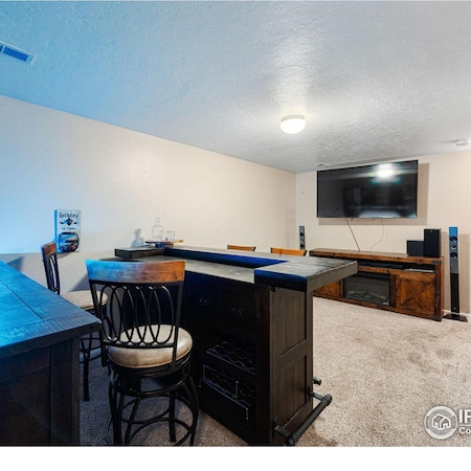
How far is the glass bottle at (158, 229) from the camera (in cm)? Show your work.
Edges: (156, 217), (158, 241)
Physical size: about 29.8 cm
Size in the image = sqrt((158 - 156)^2 + (241 - 217)^2) = 24 px
Focal length: about 260 px
Distance = focal length * physical size / size in the image = 260 * 29.8 / 24 = 322.8 cm
